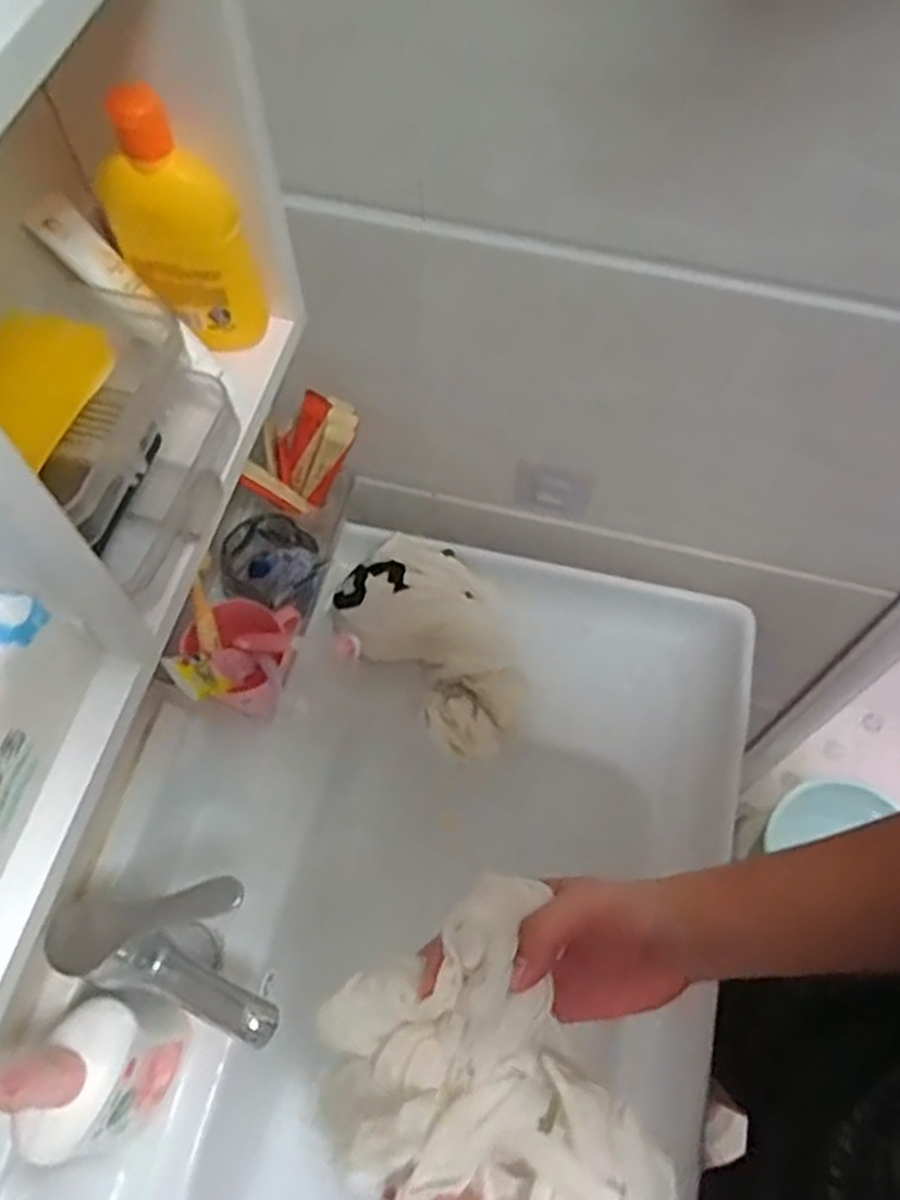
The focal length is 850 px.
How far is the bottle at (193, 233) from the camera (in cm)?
43.0
